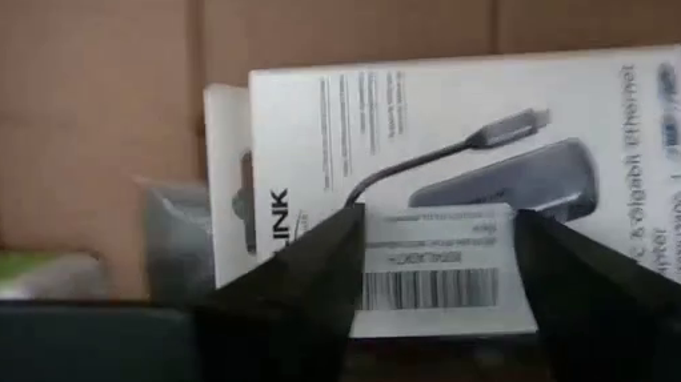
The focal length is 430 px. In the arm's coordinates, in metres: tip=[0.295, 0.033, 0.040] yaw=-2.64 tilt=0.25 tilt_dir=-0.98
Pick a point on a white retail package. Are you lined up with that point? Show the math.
White retail package: pixel (505, 151)
Spot straight below the gripper: (439, 226)
Gap right in the image ≈ 0.018 m
Gap up in the image ≈ 0.020 m
Image right, in the arm's axes = (cos(yaw), sin(yaw)) = (cos(-2.64), sin(-2.64)) = (-0.877, -0.481)
Image up, in the arm's axes = (-sin(yaw), cos(yaw)) = (0.481, -0.877)
Move = gap right × image right + gap up × image up = 0.018 × (-0.877, -0.481) + 0.020 × (0.481, -0.877) = (-0.006, -0.026) m
Goal = tip + move = (0.295, 0.033) + (-0.006, -0.026) = (0.289, 0.007) m
Distance to move = √((-0.006)² + (-0.026)²) = 0.027 m
Lined up (within 0.02 m)? 0.027 ≥ 0.02, so no
